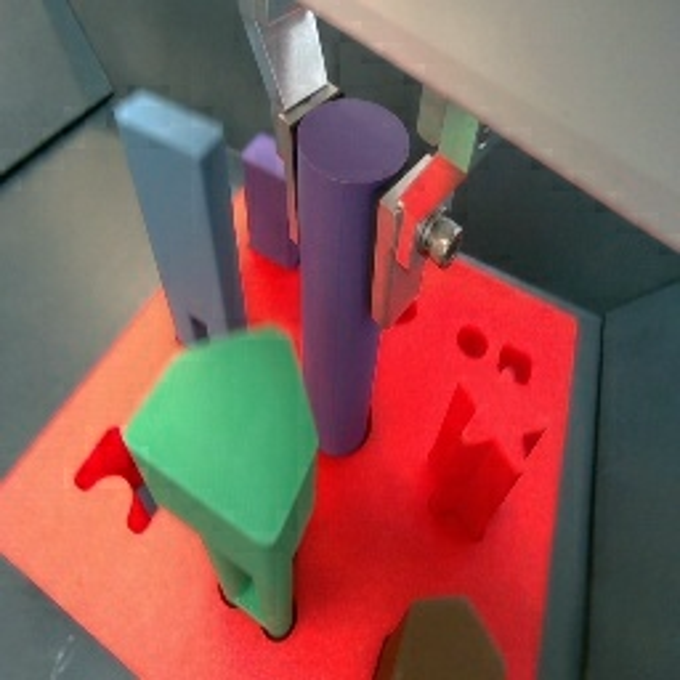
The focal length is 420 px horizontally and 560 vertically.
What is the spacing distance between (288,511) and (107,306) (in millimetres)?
271

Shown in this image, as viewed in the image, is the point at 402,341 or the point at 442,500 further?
the point at 402,341

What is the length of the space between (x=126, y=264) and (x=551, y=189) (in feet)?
1.065

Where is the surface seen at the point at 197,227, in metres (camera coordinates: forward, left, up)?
(0.163, 0.053, 0.033)

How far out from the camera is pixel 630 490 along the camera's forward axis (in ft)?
0.762

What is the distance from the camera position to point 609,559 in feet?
0.724

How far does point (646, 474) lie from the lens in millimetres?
231

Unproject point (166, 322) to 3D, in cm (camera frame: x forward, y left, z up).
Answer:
(23.5, 9.4, 0.7)

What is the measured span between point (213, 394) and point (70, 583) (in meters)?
0.125

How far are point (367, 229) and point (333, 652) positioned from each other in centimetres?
12.3

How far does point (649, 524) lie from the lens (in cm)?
21.6

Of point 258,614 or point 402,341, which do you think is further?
point 402,341

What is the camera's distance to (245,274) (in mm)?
256

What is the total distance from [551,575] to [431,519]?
0.092 metres

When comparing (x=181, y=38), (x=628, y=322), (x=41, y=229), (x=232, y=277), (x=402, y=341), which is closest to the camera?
(x=232, y=277)

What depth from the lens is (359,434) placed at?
0.191 meters

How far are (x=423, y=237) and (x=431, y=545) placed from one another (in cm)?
11.7

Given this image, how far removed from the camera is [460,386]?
16.4 centimetres

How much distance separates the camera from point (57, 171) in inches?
14.73

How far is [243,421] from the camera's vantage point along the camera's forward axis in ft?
0.309

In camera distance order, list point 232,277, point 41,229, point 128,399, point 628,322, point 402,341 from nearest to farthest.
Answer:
point 232,277, point 128,399, point 402,341, point 628,322, point 41,229

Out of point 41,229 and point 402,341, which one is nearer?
point 402,341

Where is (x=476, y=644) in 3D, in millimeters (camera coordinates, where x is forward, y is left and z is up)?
(120, -42, -67)
